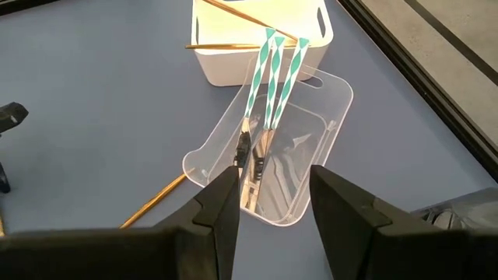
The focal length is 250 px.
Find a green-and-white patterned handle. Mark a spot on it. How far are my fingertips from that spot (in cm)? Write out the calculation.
Where the fingertips would meet: at (273, 183), depth ≈ 10.9 cm
Green-and-white patterned handle: at (303, 43), depth ≈ 31.4 cm
Ahead = object depth - fingertip depth = 31.4 - 10.9 = 20.5 cm
Right of the fingertips ≈ 5.9 cm
Down from the fingertips ≈ -14.0 cm
Total distance = √(ahead² + right² + down²) = √(20.5² + 5.9² + (-14.0)²) = 25.5 cm
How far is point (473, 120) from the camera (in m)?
0.355
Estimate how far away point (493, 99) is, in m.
1.350
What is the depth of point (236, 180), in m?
0.094
